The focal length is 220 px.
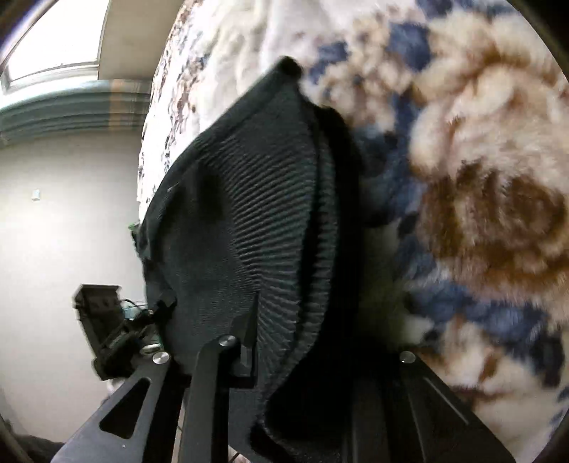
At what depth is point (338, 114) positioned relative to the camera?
105 millimetres

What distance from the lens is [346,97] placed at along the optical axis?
0.323ft

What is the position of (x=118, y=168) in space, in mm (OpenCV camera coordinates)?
(-1676, -737, 1674)

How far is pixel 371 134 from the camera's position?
9.3 centimetres

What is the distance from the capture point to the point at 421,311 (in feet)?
0.283

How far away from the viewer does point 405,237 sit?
9.0 cm

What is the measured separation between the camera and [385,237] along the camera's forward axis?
0.098 m

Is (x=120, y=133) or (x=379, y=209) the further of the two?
(x=120, y=133)

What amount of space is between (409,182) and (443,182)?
0.017 metres

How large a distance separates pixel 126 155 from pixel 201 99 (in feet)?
7.301

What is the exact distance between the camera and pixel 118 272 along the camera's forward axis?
1699 millimetres

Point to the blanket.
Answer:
(480,178)

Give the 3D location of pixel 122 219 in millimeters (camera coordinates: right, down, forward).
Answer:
(-1604, -209, 1744)

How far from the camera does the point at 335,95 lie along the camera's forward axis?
103mm

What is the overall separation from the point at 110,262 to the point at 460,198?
2372mm

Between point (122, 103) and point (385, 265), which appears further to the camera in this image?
point (122, 103)

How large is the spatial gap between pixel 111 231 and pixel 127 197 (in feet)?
1.274

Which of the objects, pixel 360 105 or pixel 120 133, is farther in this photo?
pixel 120 133
